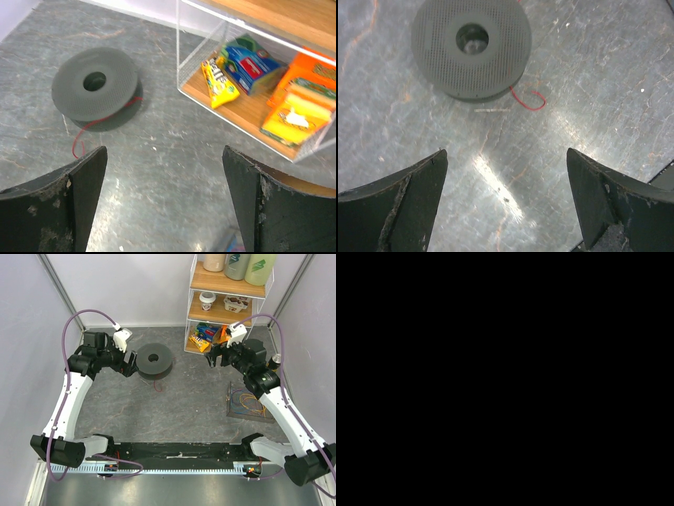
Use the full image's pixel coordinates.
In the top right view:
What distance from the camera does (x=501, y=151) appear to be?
403 millimetres

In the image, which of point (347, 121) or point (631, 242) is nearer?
point (631, 242)

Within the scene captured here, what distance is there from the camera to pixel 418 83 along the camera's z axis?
39.9 cm

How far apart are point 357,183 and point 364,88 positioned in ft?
0.597

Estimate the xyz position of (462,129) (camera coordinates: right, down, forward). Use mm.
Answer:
(-91, 6, 401)

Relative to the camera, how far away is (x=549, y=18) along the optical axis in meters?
0.414

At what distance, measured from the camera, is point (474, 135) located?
40.1 centimetres

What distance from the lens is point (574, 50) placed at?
0.414m

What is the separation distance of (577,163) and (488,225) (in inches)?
13.10

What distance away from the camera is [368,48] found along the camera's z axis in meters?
0.396

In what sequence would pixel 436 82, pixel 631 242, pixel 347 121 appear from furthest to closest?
pixel 347 121 → pixel 436 82 → pixel 631 242

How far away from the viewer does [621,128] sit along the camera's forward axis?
41.5cm

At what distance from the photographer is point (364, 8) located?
39.7cm

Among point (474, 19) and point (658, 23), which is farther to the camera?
point (658, 23)

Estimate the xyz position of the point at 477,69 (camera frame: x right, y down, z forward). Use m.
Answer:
(-0.052, -0.094, 0.339)

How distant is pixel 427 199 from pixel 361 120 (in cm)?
37.1

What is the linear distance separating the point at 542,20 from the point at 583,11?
8.8 centimetres

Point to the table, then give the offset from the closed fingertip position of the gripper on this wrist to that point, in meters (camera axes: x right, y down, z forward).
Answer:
(528, 102), offset (0.040, -0.067, 0.258)
